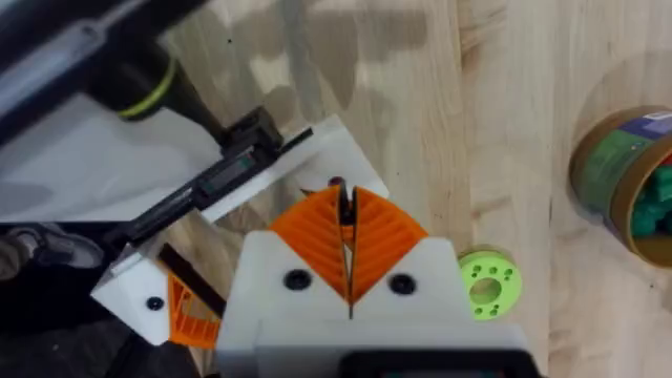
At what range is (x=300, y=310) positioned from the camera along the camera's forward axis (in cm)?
12.8

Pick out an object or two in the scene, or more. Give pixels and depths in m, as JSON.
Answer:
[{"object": "small dark screw", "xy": [347, 209], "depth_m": 0.183}]

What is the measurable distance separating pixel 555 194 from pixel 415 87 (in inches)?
8.06

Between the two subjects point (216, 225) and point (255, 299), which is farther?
point (216, 225)

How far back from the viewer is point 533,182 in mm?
418

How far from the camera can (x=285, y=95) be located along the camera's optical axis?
36.5 centimetres

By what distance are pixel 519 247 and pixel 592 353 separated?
21.9 centimetres

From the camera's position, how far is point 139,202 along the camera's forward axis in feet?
0.56

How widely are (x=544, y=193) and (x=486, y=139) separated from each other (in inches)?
3.87

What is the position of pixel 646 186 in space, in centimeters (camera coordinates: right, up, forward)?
(27.2, -0.3, 34.1)

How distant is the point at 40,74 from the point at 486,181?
0.40 metres

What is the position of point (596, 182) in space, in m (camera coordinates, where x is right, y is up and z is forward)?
(0.245, 0.001, 0.366)

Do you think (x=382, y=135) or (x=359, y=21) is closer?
(x=359, y=21)

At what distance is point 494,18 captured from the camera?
353 millimetres

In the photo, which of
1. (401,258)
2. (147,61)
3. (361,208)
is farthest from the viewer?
(361,208)

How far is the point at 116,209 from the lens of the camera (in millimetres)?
164

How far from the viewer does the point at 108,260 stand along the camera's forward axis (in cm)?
131.1

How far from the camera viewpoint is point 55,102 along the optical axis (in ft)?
0.26
